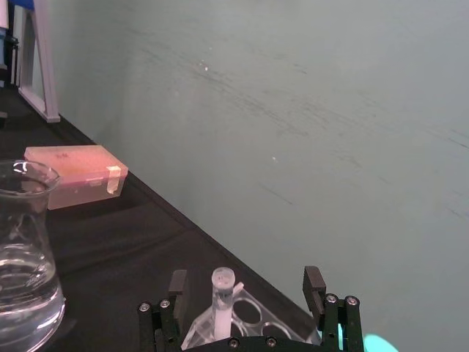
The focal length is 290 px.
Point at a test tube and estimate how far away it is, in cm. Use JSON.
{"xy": [223, 275], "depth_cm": 22.5}
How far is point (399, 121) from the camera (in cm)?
59.4
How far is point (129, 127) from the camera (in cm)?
103.0
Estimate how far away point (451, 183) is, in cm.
56.0
